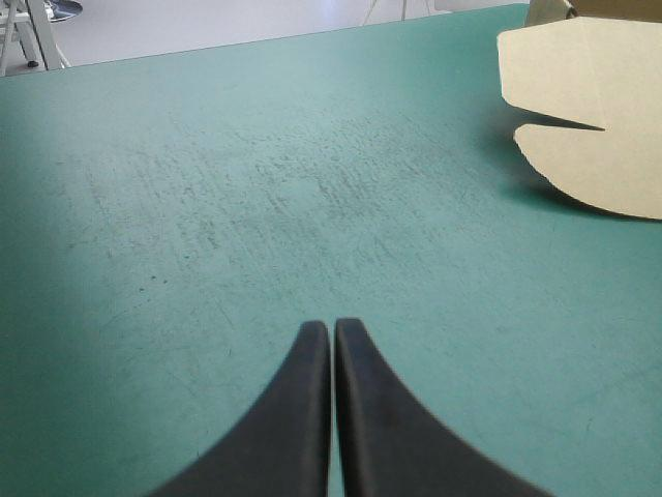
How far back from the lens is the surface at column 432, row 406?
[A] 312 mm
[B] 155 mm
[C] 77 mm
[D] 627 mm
[A]

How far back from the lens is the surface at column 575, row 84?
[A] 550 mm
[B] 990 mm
[A]

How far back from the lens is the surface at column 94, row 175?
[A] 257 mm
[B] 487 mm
[B]

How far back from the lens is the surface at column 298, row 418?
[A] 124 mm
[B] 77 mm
[B]

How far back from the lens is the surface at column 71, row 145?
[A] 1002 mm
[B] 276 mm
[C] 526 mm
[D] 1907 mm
[C]

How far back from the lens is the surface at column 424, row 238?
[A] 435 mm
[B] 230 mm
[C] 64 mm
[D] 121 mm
[A]

